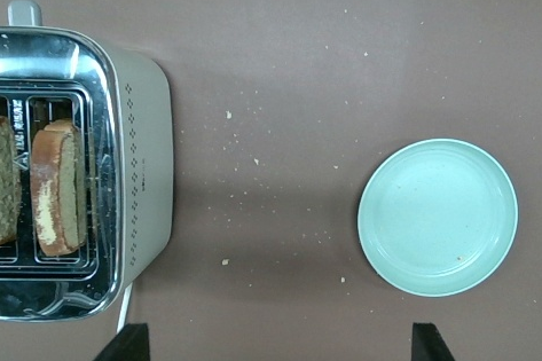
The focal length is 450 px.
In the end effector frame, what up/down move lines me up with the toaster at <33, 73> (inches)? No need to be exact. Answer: Up 5 inches
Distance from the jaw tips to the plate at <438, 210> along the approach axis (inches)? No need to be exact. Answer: 15 inches
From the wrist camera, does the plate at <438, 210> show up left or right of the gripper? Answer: Right
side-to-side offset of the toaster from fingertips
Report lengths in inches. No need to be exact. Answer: Left 8 inches
